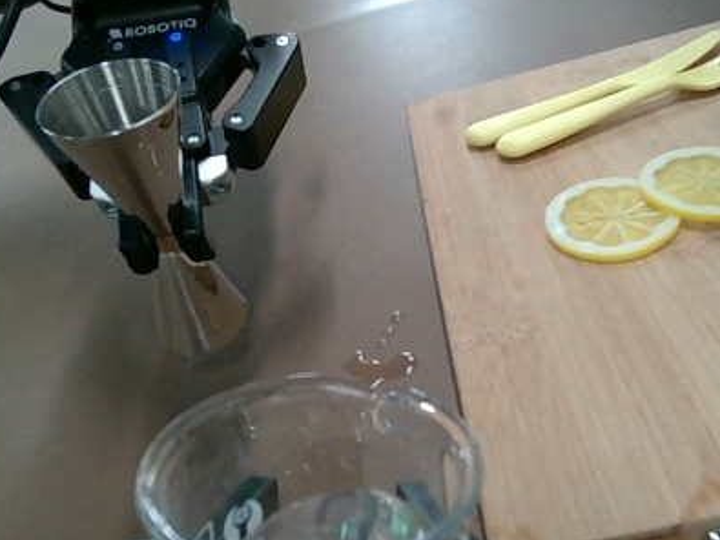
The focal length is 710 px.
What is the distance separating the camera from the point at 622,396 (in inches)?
9.17

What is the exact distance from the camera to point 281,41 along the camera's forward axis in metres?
0.289

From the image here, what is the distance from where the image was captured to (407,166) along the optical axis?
43.5 centimetres

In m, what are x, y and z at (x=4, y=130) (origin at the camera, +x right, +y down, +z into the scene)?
(-0.366, -0.144, 0.736)

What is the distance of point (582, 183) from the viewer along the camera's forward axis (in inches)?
12.97

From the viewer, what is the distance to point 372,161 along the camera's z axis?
452 mm

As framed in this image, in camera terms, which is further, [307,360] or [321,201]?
[321,201]

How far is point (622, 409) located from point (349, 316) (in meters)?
0.143

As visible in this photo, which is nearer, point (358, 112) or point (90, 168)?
point (90, 168)

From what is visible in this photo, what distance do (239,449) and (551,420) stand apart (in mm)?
132

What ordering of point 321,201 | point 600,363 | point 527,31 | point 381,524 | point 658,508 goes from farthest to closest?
point 527,31 > point 321,201 > point 600,363 > point 658,508 > point 381,524

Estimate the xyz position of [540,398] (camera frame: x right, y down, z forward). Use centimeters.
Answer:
(6.3, 4.4, 24.3)

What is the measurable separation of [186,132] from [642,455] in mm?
187

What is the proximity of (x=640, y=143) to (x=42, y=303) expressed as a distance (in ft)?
1.153

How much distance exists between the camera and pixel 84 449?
1.040ft

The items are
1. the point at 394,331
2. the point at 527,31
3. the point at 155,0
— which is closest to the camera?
the point at 155,0

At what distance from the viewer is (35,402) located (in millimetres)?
355

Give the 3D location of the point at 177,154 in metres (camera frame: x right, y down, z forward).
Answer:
(-0.060, -0.038, 0.234)

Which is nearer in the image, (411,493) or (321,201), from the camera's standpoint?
(411,493)

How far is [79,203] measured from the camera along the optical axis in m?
0.533

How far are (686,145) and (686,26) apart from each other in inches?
7.57

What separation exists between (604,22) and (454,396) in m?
0.373

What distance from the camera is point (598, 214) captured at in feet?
1.013
